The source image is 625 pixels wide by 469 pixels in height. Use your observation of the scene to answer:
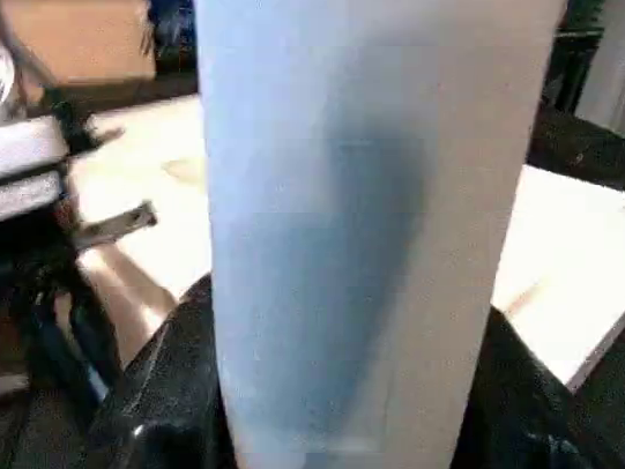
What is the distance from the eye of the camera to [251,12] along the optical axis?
0.152 ft

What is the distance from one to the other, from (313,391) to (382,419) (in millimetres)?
11

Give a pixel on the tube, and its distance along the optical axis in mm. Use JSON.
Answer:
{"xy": [359, 203], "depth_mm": 50}

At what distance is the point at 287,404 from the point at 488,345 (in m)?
0.035

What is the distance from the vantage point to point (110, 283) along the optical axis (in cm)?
29.1

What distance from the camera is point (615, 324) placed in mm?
261

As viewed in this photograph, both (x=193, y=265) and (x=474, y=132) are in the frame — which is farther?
(x=193, y=265)

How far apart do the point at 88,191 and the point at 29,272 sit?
0.212m

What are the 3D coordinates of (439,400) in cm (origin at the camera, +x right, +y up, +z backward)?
(1.8, -2.4, -6.4)

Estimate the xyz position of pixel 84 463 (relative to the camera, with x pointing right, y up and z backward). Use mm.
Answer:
(-29, -29, -55)

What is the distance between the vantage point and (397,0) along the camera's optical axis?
4.3 cm

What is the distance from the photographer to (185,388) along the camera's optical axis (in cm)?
6.3

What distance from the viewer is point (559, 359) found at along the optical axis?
23.6 centimetres

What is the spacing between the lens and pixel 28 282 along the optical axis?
196 mm

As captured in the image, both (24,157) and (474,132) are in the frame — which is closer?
(474,132)

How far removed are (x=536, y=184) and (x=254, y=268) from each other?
446 millimetres

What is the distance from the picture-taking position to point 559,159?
0.544 m

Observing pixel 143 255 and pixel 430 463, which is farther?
pixel 143 255
